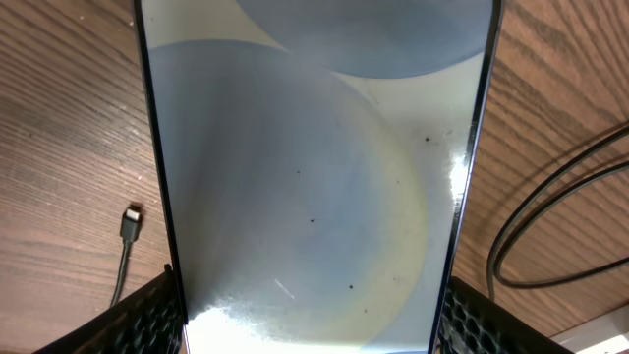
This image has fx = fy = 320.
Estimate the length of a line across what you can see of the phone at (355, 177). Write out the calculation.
Actual size ~ 7.4 cm
Opposite edges: (159, 177), (469, 177)
Size in the image = 469 - 159 = 310 px
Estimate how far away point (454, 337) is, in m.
0.084
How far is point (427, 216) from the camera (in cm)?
8.1
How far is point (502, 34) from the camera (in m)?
0.155
